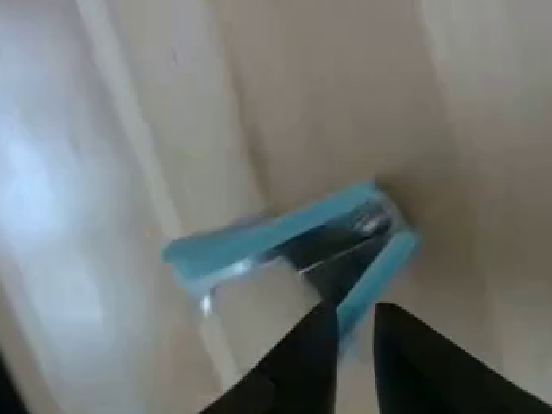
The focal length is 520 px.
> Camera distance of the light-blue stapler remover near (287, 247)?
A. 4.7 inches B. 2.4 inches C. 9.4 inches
A
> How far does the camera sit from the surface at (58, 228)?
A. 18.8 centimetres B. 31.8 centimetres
A
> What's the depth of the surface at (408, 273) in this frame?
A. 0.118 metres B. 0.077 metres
A
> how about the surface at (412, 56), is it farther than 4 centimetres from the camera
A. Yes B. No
A
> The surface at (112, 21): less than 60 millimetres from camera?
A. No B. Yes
A
